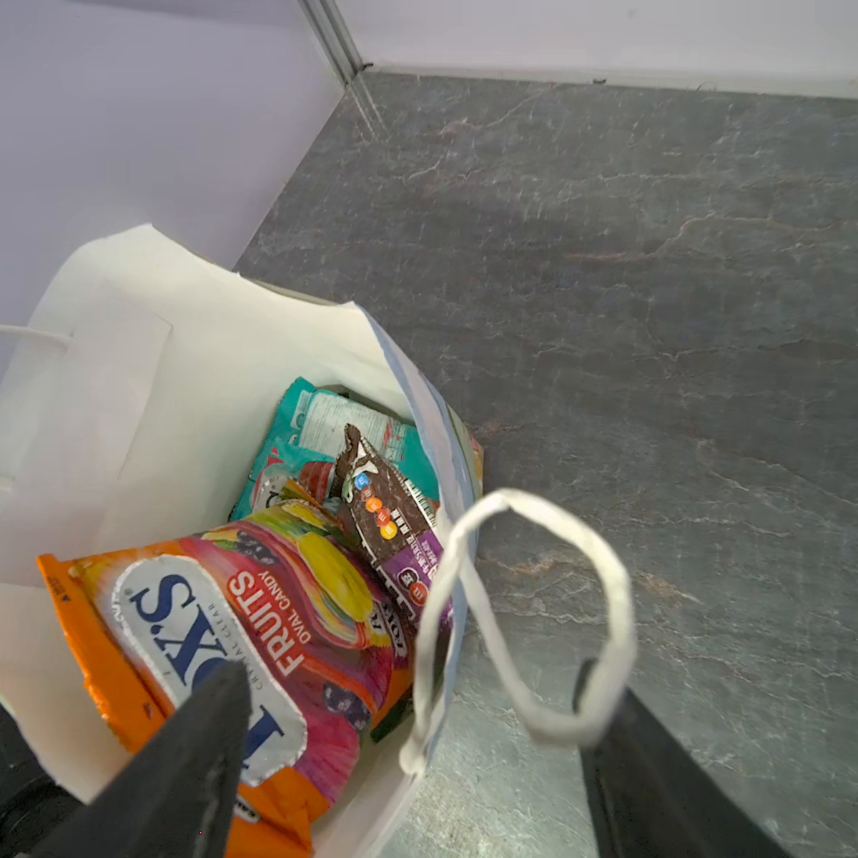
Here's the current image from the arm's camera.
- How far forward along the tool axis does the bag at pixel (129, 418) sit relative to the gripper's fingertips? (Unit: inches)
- About 5.8in.
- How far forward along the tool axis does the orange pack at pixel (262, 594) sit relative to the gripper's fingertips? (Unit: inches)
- About 3.4in.
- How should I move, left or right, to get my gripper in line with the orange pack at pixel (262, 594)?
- Left.
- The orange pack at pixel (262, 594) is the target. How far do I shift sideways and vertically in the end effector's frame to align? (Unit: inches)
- Left 2.5in, down 2.6in.
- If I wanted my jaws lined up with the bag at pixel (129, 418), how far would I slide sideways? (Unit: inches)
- Left 5.4in.
